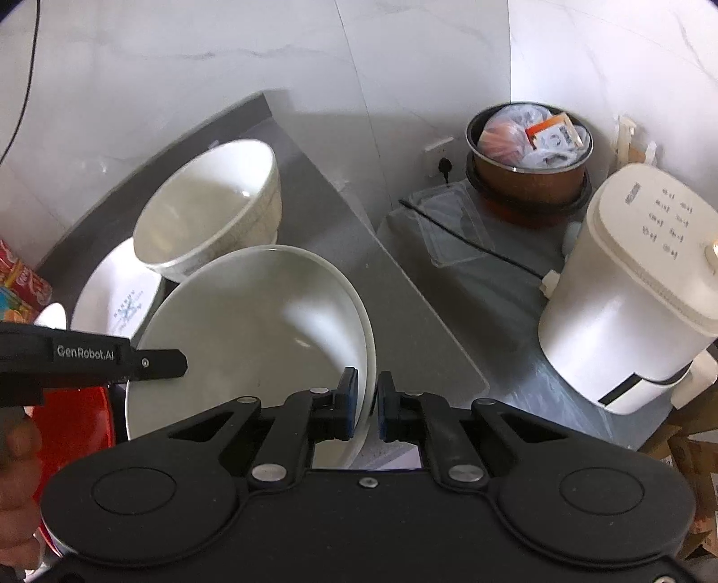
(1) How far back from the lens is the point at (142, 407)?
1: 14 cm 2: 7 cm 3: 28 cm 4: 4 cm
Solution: 1
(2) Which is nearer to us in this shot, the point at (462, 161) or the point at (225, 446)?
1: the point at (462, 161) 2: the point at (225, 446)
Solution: 2
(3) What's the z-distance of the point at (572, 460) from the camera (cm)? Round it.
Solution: 5 cm
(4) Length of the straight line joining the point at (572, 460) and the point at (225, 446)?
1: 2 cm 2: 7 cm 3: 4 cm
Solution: 2
